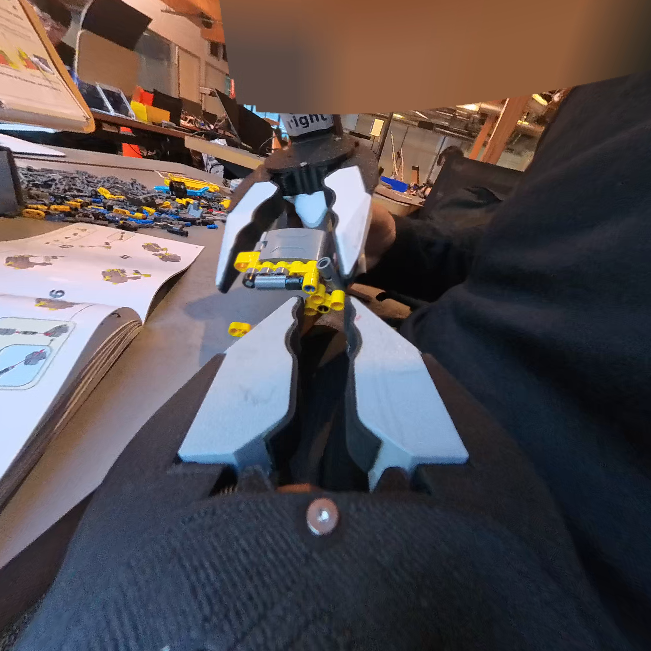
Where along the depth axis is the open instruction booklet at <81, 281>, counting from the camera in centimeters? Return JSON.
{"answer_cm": 18.2}
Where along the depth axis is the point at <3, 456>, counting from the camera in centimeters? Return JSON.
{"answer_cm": 8.8}
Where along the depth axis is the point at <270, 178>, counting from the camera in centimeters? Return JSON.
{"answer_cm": 20.8}
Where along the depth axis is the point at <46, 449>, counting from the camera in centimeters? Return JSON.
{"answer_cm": 10.7}
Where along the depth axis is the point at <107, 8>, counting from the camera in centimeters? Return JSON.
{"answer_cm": 134.0}
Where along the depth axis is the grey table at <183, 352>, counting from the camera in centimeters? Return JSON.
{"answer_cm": 17.1}
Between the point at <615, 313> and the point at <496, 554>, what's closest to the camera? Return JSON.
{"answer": "point at <496, 554>"}
